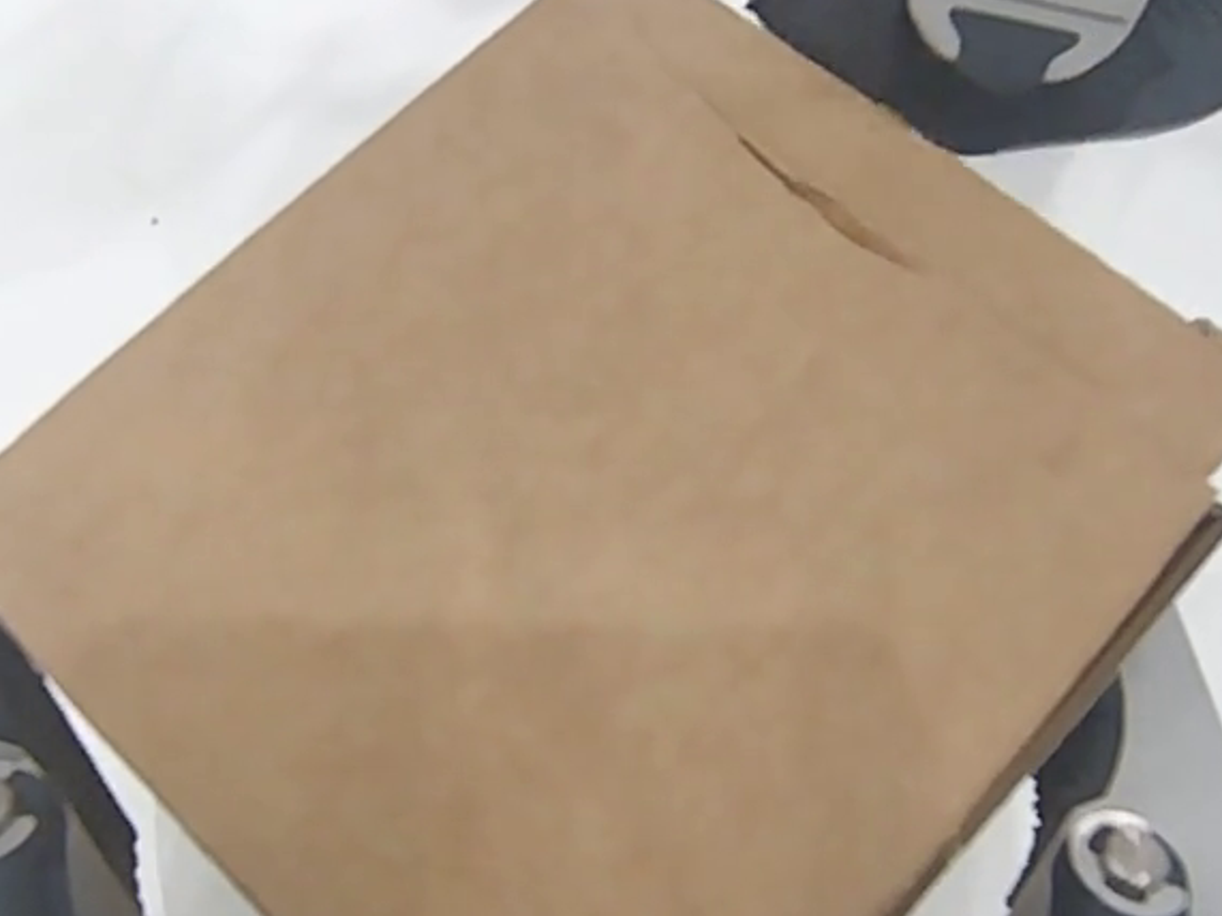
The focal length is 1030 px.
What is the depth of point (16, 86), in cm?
20.7
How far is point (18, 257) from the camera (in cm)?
19.3
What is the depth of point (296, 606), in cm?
8.7
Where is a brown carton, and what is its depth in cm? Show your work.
Location: (643, 506)
Opposite edges: (253, 899), (989, 189)
Span in pixels = sqrt((989 - 253)**2 + (899 - 189)**2) = 1023 px
Actual span ~ 9.5 cm
Depth = focal length * actual span / span in pixels = 1030 * 9.5 / 1023 = 9.6 cm
